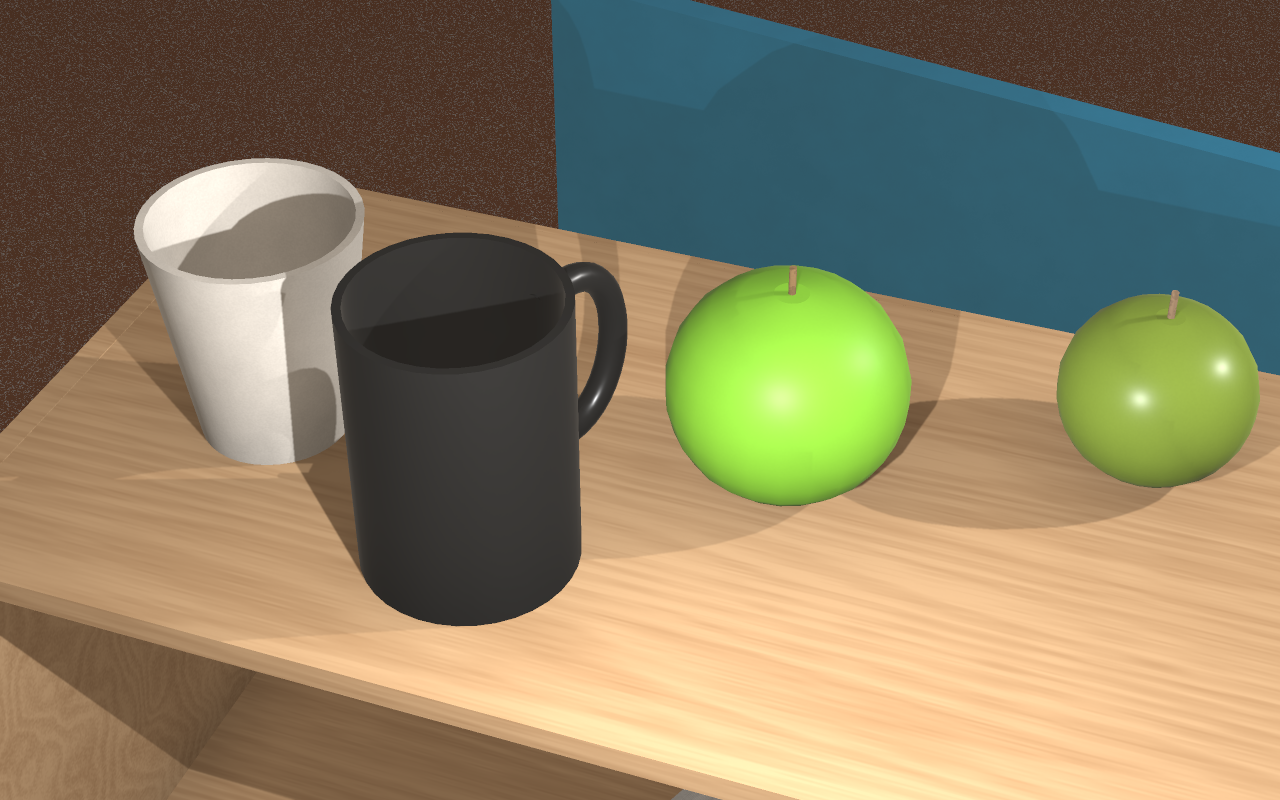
the cup seen at (259, 325) depth estimate - 69.9 centimeters.
closer: the mug seen at (472, 435) or the spot at (643, 798) - The mug seen at (472, 435).
the spot at (690, 735) observed depth - 64.6 centimeters.
closer one (the spot at (1060, 667), the spot at (116, 359)) - The spot at (1060, 667).
the spot at (527, 784) depth estimate - 93.5 centimeters.
the spot at (818, 521) camera depth - 72.3 centimeters.
the spot at (12, 694) range from camera - 78.8 centimeters.
